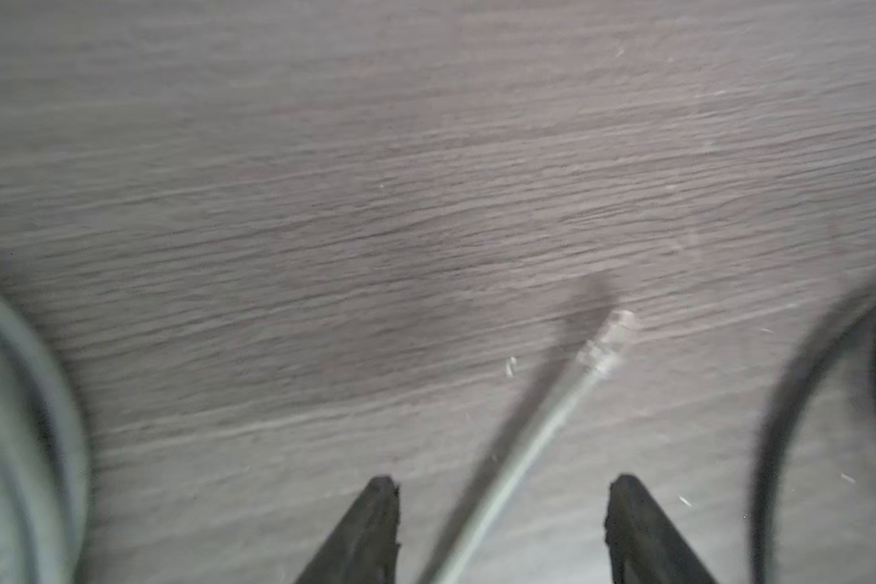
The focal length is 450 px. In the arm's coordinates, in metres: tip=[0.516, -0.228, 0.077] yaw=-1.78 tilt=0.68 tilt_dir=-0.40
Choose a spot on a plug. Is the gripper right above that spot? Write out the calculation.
Plug: at (606, 344)
Spot straight below the gripper: (467, 448)
Gap right in the image ≈ 0.050 m
Gap up in the image ≈ 0.031 m
Image right, in the arm's axes = (cos(yaw), sin(yaw)) = (cos(-1.78), sin(-1.78)) = (-0.208, -0.978)
Image up, in the arm's axes = (-sin(yaw), cos(yaw)) = (0.978, -0.208)
Move = gap right × image right + gap up × image up = 0.050 × (-0.208, -0.978) + 0.031 × (0.978, -0.208) = (0.020, -0.055) m
Goal = tip + move = (0.516, -0.228) + (0.020, -0.055) = (0.536, -0.283) m
Distance to move = √(0.020² + (-0.055)²) = 0.059 m
Lined up (within 0.02 m)? 0.059 ≥ 0.02, so no
